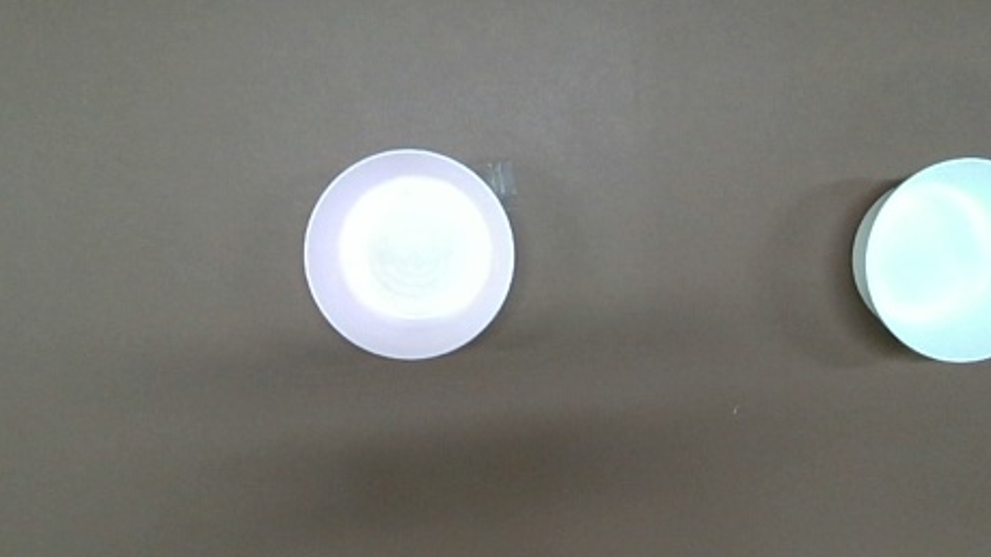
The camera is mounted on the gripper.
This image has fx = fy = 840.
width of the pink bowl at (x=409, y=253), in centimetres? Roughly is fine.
13 centimetres.
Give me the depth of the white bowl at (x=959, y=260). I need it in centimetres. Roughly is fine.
51 centimetres.
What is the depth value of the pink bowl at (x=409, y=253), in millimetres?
521 millimetres.
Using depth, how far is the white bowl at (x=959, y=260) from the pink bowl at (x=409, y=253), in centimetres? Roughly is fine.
34 centimetres.
